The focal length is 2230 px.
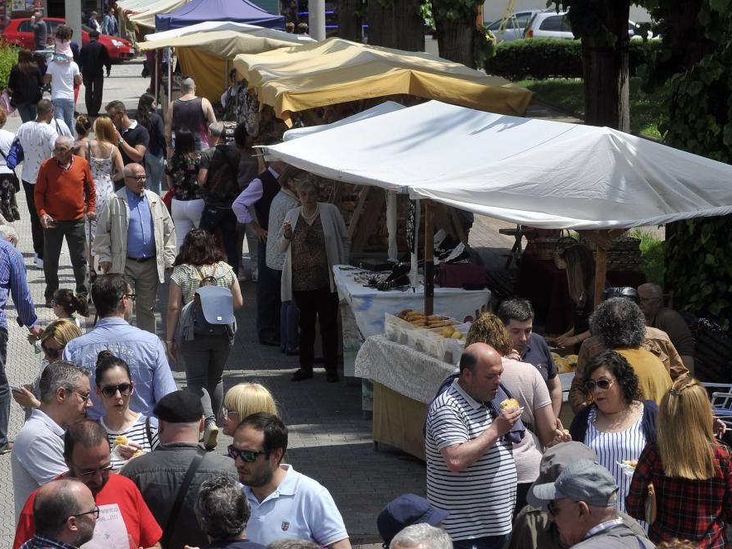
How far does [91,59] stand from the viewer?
156ft

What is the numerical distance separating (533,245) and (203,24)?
20658 millimetres

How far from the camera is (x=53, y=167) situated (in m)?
22.2

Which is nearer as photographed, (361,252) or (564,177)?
(564,177)

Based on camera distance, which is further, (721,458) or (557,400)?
(557,400)

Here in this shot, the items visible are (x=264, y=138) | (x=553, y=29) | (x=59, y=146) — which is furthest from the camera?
(x=553, y=29)

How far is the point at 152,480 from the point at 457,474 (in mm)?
1723

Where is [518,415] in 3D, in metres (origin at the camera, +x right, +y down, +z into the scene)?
(0.70, 0.65, 10.28)

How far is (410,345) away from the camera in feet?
53.4

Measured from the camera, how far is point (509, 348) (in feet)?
39.1

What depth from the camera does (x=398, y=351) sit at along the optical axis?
53.1 ft

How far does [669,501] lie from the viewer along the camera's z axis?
31.2 ft

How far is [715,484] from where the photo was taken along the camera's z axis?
31.0ft

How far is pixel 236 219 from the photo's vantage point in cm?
2455

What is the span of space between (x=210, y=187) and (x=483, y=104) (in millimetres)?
3368

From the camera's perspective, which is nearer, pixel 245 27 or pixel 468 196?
pixel 468 196

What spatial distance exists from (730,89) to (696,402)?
8.76m

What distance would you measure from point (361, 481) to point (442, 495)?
197 inches

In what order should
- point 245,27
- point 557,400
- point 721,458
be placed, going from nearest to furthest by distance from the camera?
point 721,458, point 557,400, point 245,27

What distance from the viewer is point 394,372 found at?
53.4 feet

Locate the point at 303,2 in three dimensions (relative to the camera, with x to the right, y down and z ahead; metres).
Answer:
(-2.06, -9.04, 74.13)

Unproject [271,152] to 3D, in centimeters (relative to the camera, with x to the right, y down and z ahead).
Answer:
(-83, -107, 1961)

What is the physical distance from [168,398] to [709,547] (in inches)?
94.6
